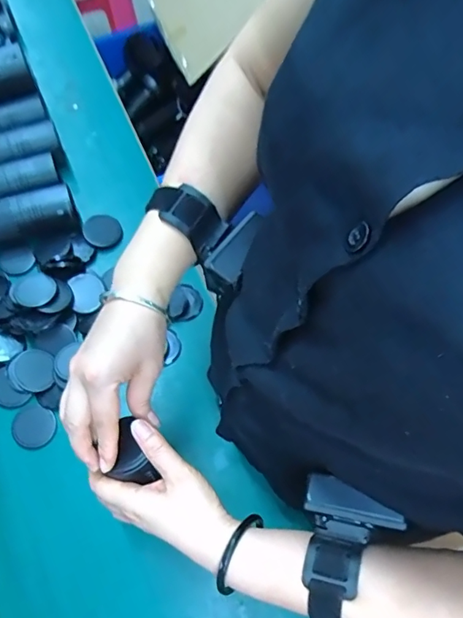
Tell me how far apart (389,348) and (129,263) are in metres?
0.244

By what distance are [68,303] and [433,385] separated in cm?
48.9

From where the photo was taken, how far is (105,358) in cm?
33.0

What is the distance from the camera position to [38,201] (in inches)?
24.23

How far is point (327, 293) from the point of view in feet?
0.702

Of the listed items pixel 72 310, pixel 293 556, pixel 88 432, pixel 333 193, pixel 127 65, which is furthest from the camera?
pixel 127 65

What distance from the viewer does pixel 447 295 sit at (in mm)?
170

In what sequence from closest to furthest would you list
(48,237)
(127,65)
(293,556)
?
1. (293,556)
2. (48,237)
3. (127,65)

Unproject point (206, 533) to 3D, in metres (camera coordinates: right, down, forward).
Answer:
(-0.018, 0.166, 0.329)

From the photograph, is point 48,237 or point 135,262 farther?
point 48,237

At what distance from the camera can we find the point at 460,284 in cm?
16.8

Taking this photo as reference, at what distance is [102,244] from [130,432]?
351mm

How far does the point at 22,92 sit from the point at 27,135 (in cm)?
7.7

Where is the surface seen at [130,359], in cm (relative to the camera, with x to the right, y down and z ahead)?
(-7.4, 3.8, 33.8)

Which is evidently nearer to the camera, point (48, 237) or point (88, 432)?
point (88, 432)

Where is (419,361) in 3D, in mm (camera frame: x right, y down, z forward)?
(67, 19, 171)

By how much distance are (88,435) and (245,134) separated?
0.857 ft

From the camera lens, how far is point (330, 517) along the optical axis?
0.325 meters

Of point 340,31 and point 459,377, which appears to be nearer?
point 459,377

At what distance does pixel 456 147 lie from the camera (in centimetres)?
17.5

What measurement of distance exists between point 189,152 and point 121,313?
0.464 feet

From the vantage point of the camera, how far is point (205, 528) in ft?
1.082

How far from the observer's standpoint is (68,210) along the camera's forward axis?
627 millimetres
